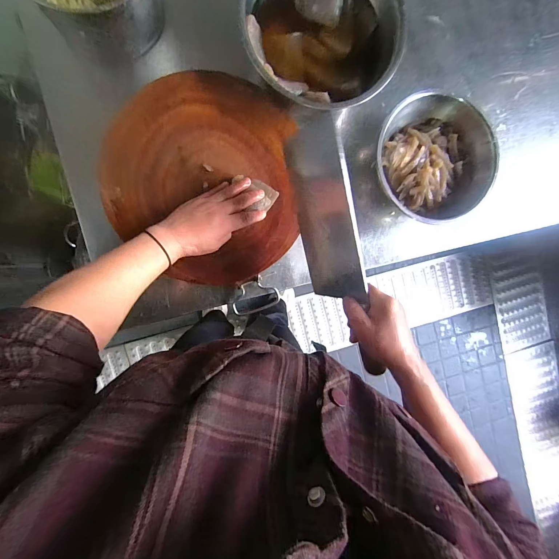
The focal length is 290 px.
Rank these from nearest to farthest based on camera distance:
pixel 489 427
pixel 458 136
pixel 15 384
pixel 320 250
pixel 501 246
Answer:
pixel 15 384
pixel 320 250
pixel 458 136
pixel 501 246
pixel 489 427

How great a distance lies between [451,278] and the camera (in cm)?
161.9

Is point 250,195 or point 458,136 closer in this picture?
point 250,195

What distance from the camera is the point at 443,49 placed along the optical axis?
549mm

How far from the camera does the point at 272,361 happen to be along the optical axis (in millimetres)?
231

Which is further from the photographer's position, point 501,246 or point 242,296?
point 501,246

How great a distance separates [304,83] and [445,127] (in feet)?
0.895

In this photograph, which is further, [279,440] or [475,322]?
[475,322]

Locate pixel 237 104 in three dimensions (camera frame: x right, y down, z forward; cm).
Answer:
(-7.0, -28.7, 47.6)

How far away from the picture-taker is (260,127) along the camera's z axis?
0.483 metres

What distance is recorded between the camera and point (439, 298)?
1.647m

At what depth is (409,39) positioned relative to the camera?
0.561 m

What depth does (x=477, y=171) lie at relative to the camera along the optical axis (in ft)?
1.746

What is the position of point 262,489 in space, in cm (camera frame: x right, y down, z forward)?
(-1.0, 12.5, 17.3)

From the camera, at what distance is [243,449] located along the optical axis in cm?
18.1

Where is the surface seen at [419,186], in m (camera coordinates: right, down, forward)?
(0.248, -0.164, 0.513)

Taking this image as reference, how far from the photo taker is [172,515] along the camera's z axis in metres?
0.138

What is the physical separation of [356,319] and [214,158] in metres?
0.340

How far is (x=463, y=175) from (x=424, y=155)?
10.3cm

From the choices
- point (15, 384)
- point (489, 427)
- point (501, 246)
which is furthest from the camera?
point (489, 427)

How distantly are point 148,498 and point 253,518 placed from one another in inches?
2.37

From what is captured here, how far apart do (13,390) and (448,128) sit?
684 mm

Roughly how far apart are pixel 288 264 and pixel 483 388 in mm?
1861
